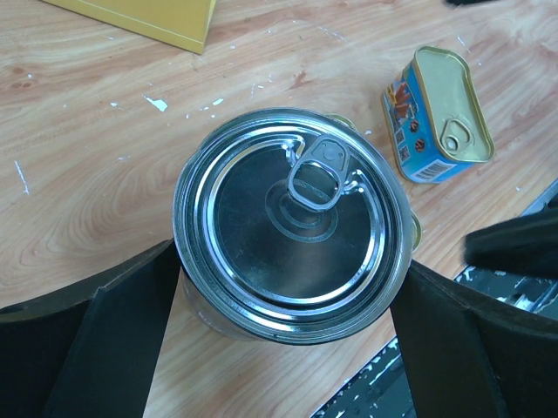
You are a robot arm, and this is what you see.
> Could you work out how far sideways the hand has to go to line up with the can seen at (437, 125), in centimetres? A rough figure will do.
Roughly 11 centimetres right for the can seen at (437, 125).
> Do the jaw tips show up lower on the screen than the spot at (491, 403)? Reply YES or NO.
NO.
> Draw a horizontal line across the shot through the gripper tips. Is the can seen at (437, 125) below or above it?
In the shot, the can seen at (437, 125) is above the gripper tips.
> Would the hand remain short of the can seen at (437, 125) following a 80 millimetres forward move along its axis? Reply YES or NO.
YES
